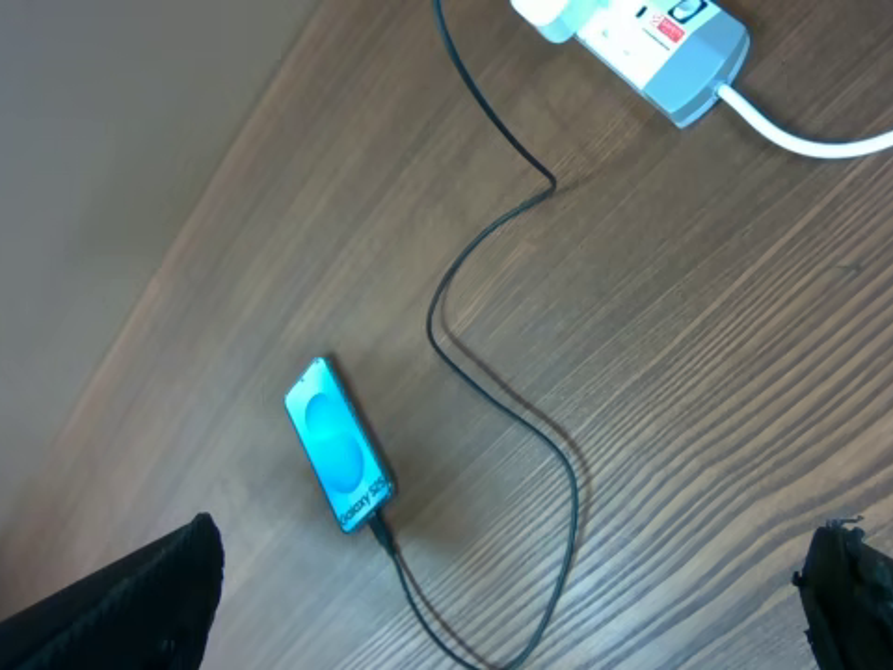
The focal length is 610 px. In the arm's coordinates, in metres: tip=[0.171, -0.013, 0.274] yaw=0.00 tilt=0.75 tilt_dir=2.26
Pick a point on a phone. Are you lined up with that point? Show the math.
Phone: at (335, 436)
Where the gripper would land if it went straight down: (776, 453)
Offset right in the picture ≈ -0.348 m
Offset up in the picture ≈ 0.001 m
Picture right, in the arm's axes = (cos(yaw), sin(yaw)) = (cos(0.00), sin(0.00)) = (1.000, 0.000)
Picture up, in the arm's axes = (-sin(yaw), cos(yaw)) = (0.000, 1.000)
Move = offset right × picture right + offset up × picture up = -0.348 × (1.000, 0.000) + 0.001 × (0.000, 1.000) = (-0.348, 0.001) m
Goal = tip + move = (0.171, -0.013) + (-0.348, 0.001) = (-0.177, -0.012) m
Distance to move = √((-0.348)² + 0.001²) = 0.348 m
Lined up (within 0.02 m)? 0.348 ≥ 0.02, so no
